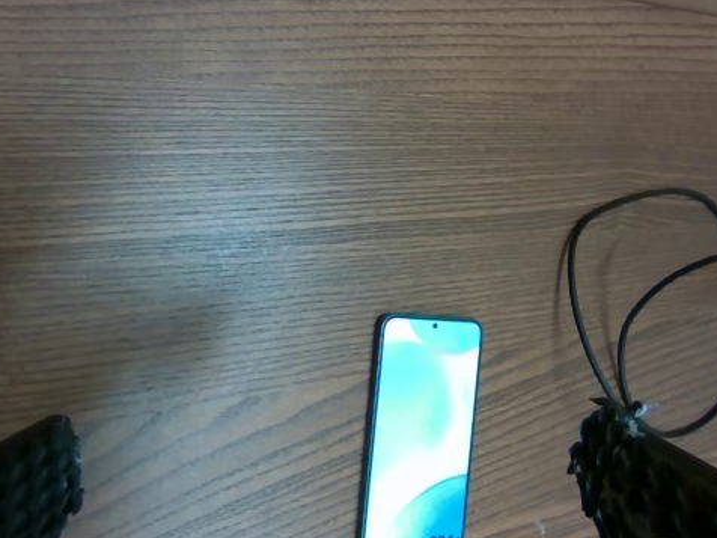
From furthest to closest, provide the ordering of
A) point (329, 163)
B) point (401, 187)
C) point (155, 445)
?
point (401, 187)
point (329, 163)
point (155, 445)

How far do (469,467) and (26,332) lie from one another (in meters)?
0.27

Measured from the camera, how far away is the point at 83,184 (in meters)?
0.23

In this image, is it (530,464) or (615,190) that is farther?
(615,190)

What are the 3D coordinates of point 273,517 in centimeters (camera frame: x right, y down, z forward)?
(-4.9, 14.3, 27.6)

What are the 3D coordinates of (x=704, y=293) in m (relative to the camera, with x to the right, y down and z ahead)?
(0.298, 0.021, 0.448)

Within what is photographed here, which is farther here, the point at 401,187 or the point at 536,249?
the point at 536,249

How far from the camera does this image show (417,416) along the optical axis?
30.8 cm

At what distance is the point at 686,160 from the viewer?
43.3 cm

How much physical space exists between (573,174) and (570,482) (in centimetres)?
23.1

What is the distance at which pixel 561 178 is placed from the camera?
1.212ft

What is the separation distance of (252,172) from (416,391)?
0.17 meters

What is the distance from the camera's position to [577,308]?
363 millimetres

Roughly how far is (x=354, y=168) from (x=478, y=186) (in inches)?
3.63

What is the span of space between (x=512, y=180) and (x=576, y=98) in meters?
0.09

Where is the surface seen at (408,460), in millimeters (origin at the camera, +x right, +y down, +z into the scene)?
(31, 118, 306)

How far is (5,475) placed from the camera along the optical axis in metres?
0.07

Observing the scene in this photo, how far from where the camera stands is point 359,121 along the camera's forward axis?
0.29 m

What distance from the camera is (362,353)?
0.30 m

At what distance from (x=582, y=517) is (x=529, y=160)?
0.898ft

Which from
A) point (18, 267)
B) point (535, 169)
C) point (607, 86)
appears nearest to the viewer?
point (18, 267)

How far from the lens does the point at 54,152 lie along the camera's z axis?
0.22 m

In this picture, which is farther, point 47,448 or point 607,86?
point 607,86
